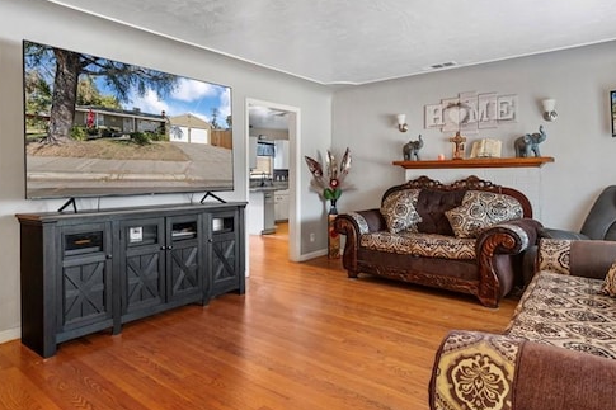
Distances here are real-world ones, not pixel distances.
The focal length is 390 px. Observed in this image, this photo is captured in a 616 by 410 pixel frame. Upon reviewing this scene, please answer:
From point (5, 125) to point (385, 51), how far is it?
318 centimetres

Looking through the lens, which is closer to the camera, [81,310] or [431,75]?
[81,310]

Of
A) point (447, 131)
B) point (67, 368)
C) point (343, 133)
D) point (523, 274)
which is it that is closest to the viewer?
point (67, 368)

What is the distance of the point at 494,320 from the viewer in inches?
125

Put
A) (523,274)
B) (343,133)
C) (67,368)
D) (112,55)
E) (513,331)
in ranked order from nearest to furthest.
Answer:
(513,331)
(67,368)
(112,55)
(523,274)
(343,133)

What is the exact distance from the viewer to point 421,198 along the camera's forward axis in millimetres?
4615

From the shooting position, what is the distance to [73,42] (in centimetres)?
288

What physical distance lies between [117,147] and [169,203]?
732mm

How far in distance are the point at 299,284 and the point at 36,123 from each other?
2744 mm

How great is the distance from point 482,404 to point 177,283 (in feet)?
8.55

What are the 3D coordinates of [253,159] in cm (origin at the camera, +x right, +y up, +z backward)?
(-121, 101, -850)

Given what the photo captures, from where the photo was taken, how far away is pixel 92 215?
2.55 m

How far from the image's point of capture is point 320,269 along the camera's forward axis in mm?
4810

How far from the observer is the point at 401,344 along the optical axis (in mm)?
2678

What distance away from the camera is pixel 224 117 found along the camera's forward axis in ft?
12.2

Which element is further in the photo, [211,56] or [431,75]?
[431,75]

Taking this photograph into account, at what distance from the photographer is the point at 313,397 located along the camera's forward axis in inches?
78.8

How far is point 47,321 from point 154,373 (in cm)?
80

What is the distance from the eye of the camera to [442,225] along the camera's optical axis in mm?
4385

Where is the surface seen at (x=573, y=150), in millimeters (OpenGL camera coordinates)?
(2601, 540, -3990)

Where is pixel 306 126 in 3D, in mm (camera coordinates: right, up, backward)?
(-26, 1083, -5348)

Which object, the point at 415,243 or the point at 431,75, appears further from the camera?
the point at 431,75

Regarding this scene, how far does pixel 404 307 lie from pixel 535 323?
67.3 inches
